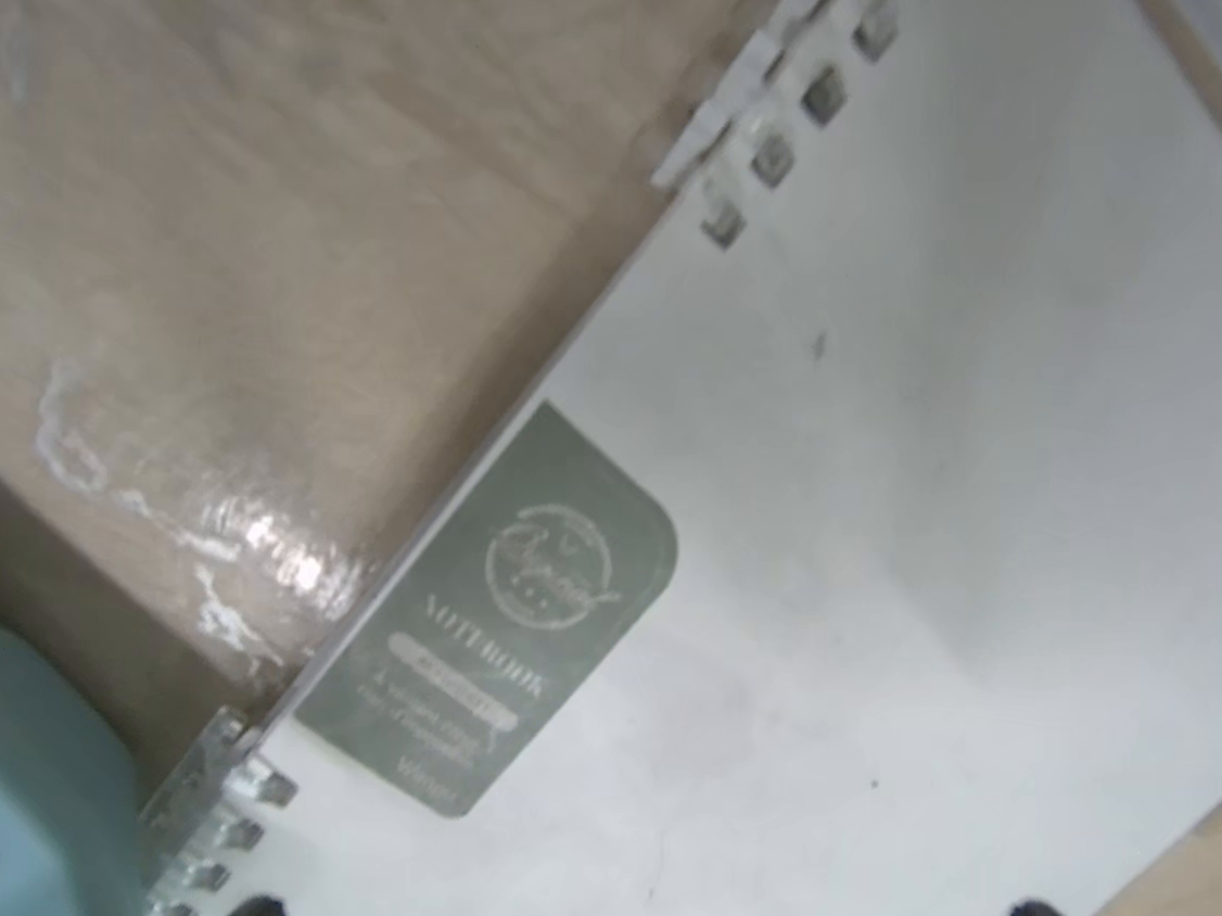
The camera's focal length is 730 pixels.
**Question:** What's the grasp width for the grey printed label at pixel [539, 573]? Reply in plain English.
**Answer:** To fit around the grey printed label at pixel [539, 573], the fingers should spread 3.2 centimeters.

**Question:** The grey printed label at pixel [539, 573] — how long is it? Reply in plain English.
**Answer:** Taking its longest dimension, the grey printed label at pixel [539, 573] measures about 6.2 centimeters.

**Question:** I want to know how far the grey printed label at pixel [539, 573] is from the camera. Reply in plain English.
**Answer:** The grey printed label at pixel [539, 573] is at a depth of 11.3 centimeters.

